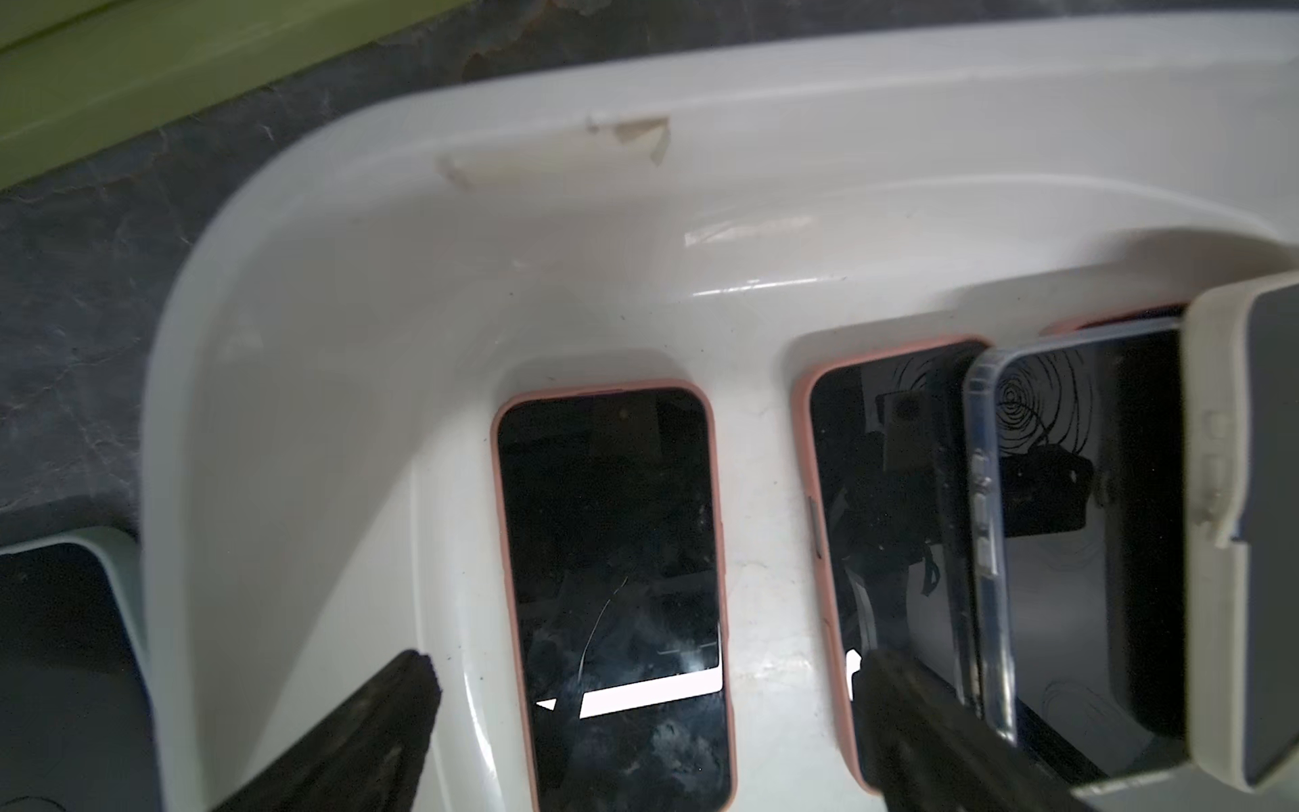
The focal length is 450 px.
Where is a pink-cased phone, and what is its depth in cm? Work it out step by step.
Pixel: (611, 584)
Opposite edges: (511, 613), (724, 594)
Size in the image = √((724 − 511)² + (613 − 594)²) = 214 px
Actual size ≈ 7.3 cm
Distance from the camera = focal length × actual size ÷ size in the image = 450 × 7.3 ÷ 214 = 15.4 cm
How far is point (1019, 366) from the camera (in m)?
0.143
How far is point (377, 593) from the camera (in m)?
0.135
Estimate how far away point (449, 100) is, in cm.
7.7
